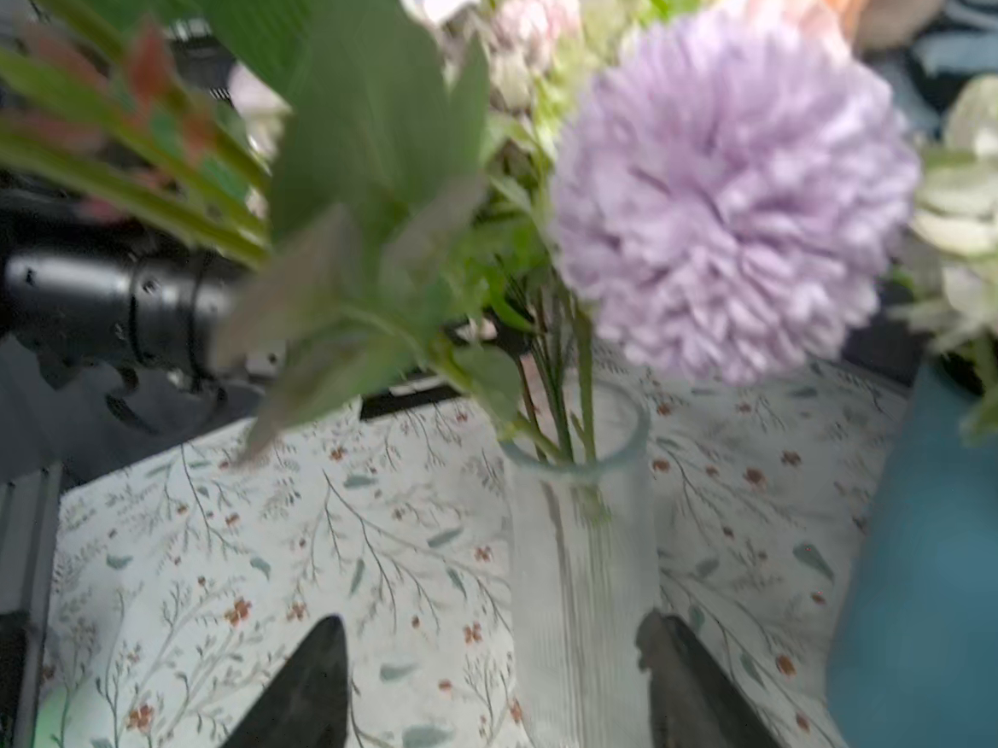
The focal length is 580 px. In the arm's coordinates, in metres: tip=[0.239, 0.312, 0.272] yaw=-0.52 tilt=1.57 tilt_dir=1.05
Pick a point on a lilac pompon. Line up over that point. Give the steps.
Lilac pompon: pixel (732, 192)
Going straight down, the gripper lands: below the image
Offset right in the image ≈ 0.044 m
Offset up in the image ≈ 0.028 m
Image right, in the arm's axes = (cos(yaw), sin(yaw)) = (cos(-0.52), sin(-0.52)) = (0.868, -0.497)
Image up, in the arm's axes = (-sin(yaw), cos(yaw)) = (0.497, 0.868)
Move = offset right * image right + offset up * image up = 0.044 * (0.868, -0.497) + 0.028 * (0.497, 0.868) = (0.052, 0.002) m
New position = tip + move = (0.239, 0.312) + (0.052, 0.002) = (0.291, 0.314) m
Length of the move = sqrt(0.052^2 + 0.002^2) = 0.052 m
Lined up before moving (within 0.02 m)? 0.052 >= 0.02, so no
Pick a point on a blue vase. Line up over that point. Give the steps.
Blue vase: pixel (971, 645)
Going straight down, the gripper lands: below the image
Offset right in the image ≈ 0.179 m
Offset up in the image ≈ 0.086 m
Image right, in the arm's axes = (cos(yaw), sin(yaw)) = (cos(-0.52), sin(-0.52)) = (0.868, -0.497)
Image up, in the arm's axes = (-sin(yaw), cos(yaw)) = (0.497, 0.868)
Move = offset right * image right + offset up * image up = 0.179 * (0.868, -0.497) + 0.086 * (0.497, 0.868) = (0.198, -0.014) m
New position = tip + move = (0.239, 0.312) + (0.198, -0.014) = (0.437, 0.298) m
Length of the move = sqrt(0.198^2 + (-0.014)^2) = 0.198 m
Lined up before moving (within 0.02 m)? 0.198 >= 0.02, so no
